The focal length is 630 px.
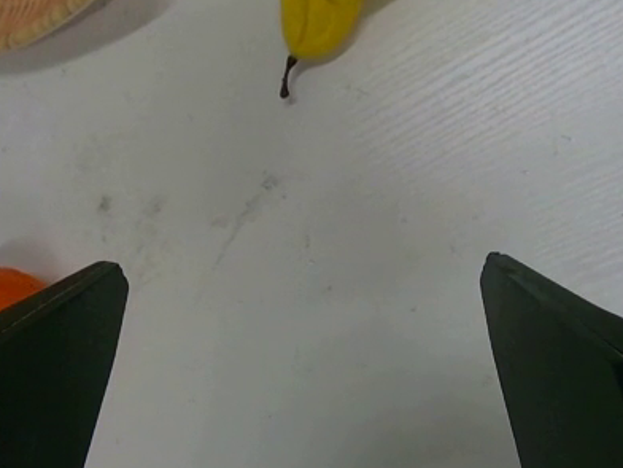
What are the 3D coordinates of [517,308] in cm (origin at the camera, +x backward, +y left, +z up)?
(-12.1, -4.0, -1.4)

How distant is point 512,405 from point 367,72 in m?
0.20

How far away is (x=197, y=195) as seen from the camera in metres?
0.32

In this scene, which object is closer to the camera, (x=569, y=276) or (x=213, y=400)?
(x=569, y=276)

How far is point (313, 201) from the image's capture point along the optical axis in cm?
29.9

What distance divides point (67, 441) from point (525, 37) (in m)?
0.23

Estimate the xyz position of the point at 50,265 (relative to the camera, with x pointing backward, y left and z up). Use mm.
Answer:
(-353, 146, -17)

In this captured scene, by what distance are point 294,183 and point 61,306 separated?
19.3cm

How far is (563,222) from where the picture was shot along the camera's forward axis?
0.861 ft

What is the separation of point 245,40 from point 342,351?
6.25 inches

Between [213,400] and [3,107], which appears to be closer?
[213,400]

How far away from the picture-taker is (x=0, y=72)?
1.185 ft

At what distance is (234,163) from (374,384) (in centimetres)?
12.6

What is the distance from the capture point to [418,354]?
0.28 meters

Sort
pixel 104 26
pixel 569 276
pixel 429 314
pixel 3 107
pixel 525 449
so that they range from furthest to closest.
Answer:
pixel 3 107, pixel 104 26, pixel 429 314, pixel 569 276, pixel 525 449

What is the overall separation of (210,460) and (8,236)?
0.563ft

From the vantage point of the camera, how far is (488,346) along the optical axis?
27.5 cm

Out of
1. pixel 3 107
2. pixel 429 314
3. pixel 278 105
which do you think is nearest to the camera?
pixel 429 314

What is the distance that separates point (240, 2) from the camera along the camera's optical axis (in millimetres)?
308

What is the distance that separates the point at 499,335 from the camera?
5.25 inches

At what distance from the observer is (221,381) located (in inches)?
12.56

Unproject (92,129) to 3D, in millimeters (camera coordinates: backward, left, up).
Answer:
(-340, 120, 57)

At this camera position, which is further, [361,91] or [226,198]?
[226,198]
